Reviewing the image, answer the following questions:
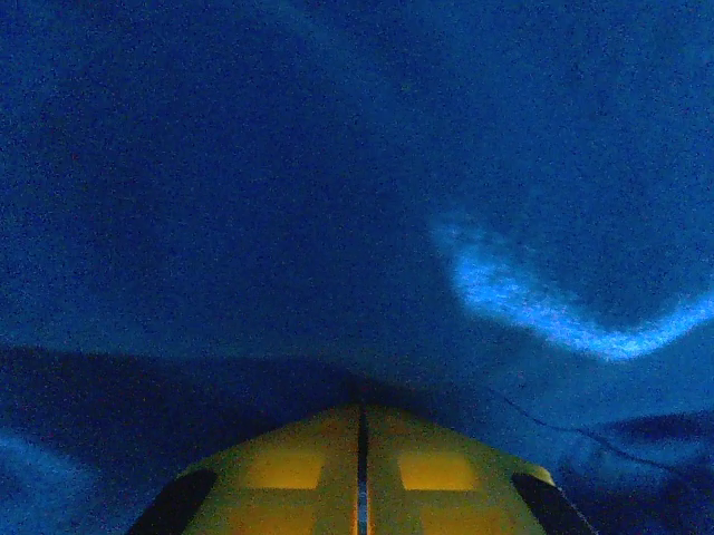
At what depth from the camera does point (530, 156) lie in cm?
7.3

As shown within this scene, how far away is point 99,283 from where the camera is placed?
7.6 cm

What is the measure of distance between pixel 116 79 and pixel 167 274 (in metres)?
0.032

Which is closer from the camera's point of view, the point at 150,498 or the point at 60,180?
the point at 60,180

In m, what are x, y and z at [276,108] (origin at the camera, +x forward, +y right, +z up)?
(0.067, -0.012, 0.024)

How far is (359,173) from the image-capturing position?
7.2 cm

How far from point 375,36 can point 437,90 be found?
0.041 feet

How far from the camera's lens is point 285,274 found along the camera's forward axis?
7.8cm

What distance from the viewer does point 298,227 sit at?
7.5 cm

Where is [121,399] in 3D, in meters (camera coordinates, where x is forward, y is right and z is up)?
(0.086, -0.047, -0.027)

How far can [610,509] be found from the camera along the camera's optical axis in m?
0.110

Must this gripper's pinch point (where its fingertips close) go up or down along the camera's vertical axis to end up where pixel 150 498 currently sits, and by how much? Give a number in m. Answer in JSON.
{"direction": "down", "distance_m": 0.018}

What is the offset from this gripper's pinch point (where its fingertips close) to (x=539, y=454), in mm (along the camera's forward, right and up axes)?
(11, 43, -11)

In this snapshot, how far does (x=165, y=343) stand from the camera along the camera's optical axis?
0.269 feet

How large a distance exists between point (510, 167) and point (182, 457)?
8.9 cm

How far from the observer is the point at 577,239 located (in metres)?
0.080

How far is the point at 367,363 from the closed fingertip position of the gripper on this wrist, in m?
0.016

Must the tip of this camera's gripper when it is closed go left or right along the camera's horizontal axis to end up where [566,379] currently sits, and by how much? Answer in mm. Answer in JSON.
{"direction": "right", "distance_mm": 44}

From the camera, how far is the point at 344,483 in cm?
6.1

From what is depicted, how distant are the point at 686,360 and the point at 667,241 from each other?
3.0 cm

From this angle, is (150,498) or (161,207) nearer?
(161,207)

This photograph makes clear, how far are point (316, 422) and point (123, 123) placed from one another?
0.196 feet

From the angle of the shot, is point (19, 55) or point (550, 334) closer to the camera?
point (19, 55)

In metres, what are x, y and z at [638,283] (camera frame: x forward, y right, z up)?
(0.084, 0.055, -0.003)

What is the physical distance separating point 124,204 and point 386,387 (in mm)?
60
